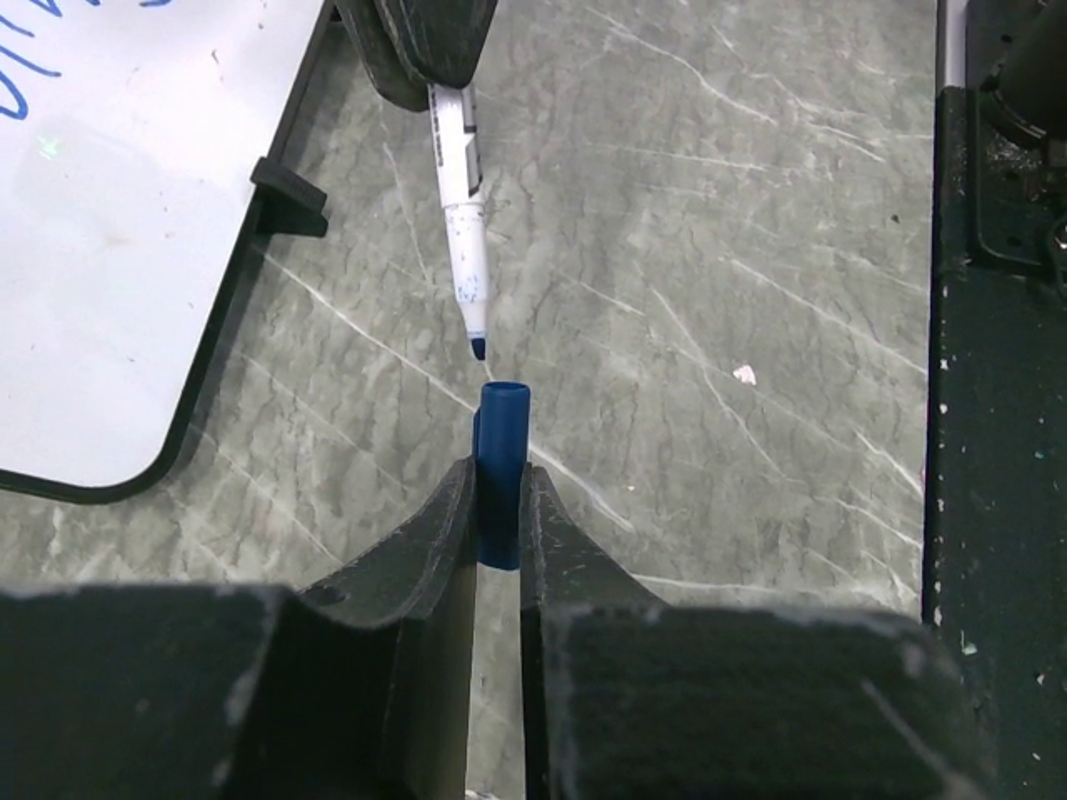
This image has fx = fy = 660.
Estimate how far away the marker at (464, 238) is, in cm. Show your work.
Physical size ≈ 5.7 cm
Edge pixels: (450, 89), (476, 357)
Apparent size = √((476 − 450)² + (357 − 89)²) = 269 px
Depth = focal length × physical size ÷ apparent size = 660 × 5.7 ÷ 269 = 14.0 cm
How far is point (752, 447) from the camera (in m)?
0.252
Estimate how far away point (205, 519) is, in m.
0.242
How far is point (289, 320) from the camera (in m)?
0.280
